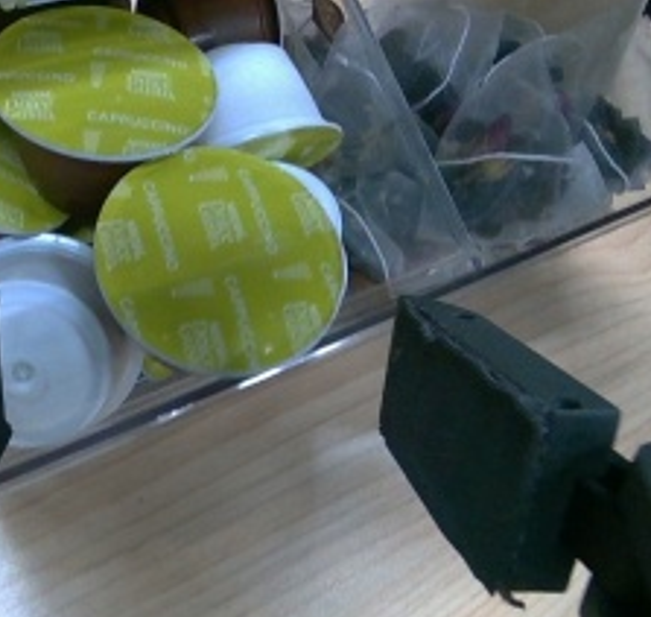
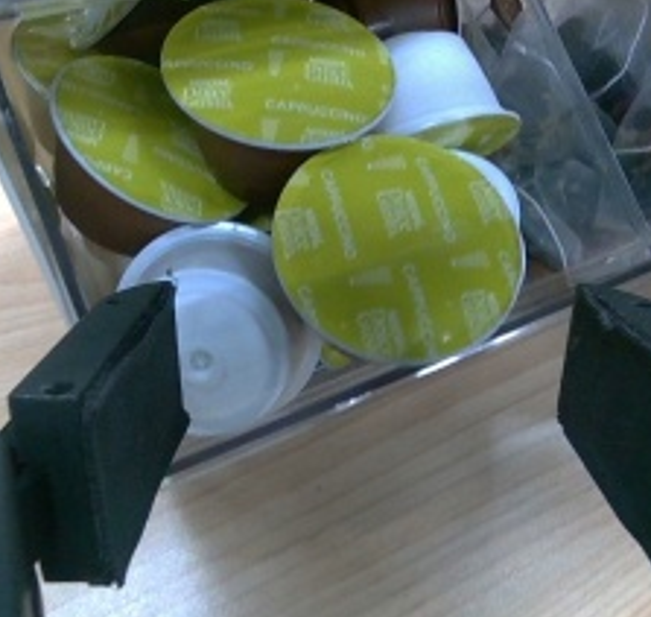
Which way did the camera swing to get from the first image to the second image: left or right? left
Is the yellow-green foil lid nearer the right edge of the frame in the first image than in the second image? no
